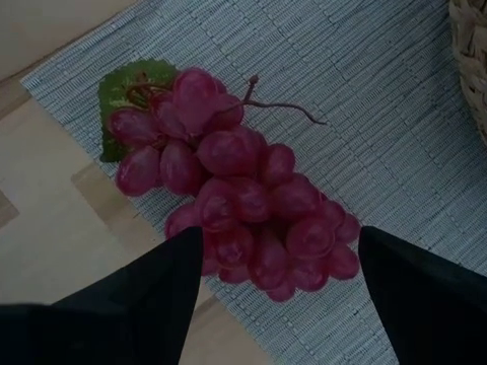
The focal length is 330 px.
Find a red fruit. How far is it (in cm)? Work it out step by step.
Pixel: (137, 173)
Opposite edges: (137, 149), (137, 196)
Size in the image = 196 - 149 = 47 px
Actual size ~ 2.0 cm
Depth = focal length * actual size / size in the image = 330 * 2.0 / 47 = 14.0 cm
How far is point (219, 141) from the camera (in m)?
0.129
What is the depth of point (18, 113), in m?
0.158
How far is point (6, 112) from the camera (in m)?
0.157
